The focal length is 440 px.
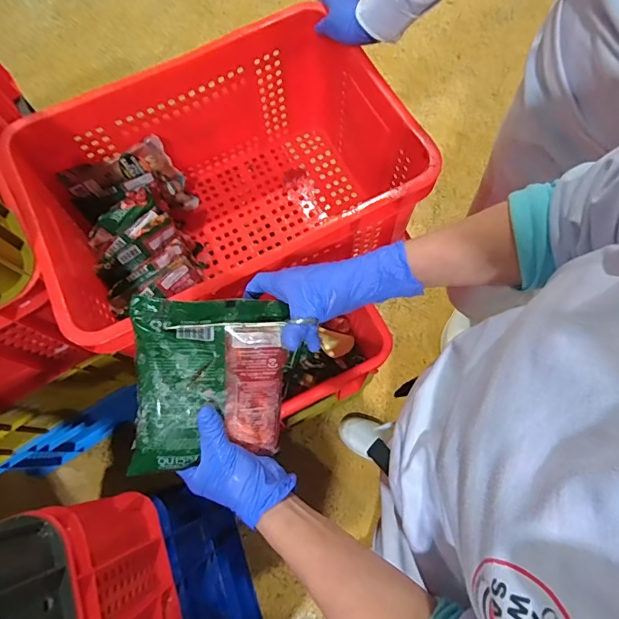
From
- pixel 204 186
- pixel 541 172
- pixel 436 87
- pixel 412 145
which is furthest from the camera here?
pixel 436 87

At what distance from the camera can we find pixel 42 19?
5.149 feet

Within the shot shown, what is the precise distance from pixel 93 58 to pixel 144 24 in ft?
0.741

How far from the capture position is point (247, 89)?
0.719 metres

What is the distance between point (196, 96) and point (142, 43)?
1.179 meters

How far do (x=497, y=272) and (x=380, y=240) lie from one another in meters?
0.284

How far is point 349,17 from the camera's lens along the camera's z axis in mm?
602

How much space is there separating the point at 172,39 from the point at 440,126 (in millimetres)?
1006

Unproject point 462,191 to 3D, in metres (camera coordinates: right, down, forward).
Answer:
(0.485, -0.376, 1.405)

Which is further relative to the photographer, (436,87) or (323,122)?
(436,87)

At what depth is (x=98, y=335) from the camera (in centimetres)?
50.1

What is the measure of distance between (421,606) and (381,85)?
59.8 centimetres

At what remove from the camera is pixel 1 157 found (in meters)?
0.582

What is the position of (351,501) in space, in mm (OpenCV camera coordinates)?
(109, 496, 1155)

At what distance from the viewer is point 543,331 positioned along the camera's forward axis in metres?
0.245

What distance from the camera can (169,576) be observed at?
65.0 centimetres

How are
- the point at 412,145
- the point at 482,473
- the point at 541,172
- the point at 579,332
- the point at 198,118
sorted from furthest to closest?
1. the point at 198,118
2. the point at 412,145
3. the point at 541,172
4. the point at 482,473
5. the point at 579,332

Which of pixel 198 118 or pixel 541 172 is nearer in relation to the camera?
pixel 541 172

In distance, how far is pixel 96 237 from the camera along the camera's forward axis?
0.677 m

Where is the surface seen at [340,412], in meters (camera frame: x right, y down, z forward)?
(0.085, 0.281, 1.223)

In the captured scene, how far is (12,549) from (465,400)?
1.402ft

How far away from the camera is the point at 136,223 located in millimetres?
674
